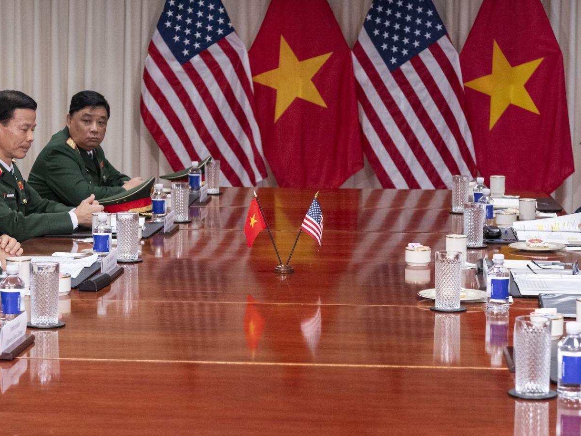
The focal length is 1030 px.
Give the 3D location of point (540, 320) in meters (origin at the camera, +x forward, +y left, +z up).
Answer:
(2.02, -0.49, -0.20)

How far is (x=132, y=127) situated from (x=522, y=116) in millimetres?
2953

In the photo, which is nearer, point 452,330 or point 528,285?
point 452,330

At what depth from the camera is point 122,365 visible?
2.24 metres

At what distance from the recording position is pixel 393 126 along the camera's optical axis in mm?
7670

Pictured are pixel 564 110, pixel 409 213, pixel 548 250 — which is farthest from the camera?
pixel 564 110

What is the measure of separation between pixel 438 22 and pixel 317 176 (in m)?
1.45

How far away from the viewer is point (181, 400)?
1.98 metres

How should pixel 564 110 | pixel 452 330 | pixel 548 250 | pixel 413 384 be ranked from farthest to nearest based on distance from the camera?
pixel 564 110
pixel 548 250
pixel 452 330
pixel 413 384

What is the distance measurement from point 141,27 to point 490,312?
18.3ft

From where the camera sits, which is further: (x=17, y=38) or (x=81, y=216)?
(x=17, y=38)

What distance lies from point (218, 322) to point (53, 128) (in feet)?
18.1

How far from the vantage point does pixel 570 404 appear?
194cm

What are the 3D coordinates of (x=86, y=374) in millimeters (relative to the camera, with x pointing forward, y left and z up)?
(2162, 425, -325)

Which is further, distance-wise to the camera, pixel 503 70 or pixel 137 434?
pixel 503 70

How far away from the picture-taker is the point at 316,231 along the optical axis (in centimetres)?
355

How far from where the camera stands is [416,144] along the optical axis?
767 centimetres

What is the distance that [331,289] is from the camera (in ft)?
10.4

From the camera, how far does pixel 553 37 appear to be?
7.48 metres

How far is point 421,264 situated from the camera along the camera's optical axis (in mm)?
3611

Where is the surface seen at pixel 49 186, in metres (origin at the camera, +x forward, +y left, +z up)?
(5.88, 1.36, 0.18)

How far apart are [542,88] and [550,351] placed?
5.78 meters

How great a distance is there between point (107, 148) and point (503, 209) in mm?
3594
